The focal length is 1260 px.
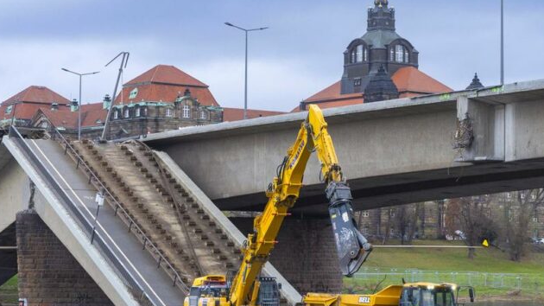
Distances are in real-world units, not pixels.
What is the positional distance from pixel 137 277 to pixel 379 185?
11.3 metres

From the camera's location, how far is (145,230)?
51.8m

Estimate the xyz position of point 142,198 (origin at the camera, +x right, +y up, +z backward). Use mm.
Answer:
(-5648, -1974, -55091)

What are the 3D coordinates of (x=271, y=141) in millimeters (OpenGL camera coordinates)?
(-17, 503, -54354)

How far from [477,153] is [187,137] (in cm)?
1906

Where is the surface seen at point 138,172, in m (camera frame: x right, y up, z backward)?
(-6.14, -0.90, -58.31)

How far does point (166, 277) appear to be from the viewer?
157 feet

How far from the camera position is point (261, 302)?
40.1 metres

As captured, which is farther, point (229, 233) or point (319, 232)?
point (319, 232)

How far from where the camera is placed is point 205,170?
5819 cm

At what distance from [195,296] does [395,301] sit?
10.1 meters

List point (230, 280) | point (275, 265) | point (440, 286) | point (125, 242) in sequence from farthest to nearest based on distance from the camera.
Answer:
point (275, 265), point (125, 242), point (230, 280), point (440, 286)

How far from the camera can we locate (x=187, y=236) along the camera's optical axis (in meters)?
51.8

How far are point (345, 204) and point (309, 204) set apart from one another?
26.2m

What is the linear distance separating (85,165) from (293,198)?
68.4ft

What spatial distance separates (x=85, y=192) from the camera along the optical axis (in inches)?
2142

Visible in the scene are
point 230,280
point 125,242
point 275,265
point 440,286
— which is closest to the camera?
point 440,286

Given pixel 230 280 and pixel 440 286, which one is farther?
pixel 230 280

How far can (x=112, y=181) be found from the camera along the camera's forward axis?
5670cm

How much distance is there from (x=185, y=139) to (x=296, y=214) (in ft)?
26.0

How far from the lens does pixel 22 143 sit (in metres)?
58.5

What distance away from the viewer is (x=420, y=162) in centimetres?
4669
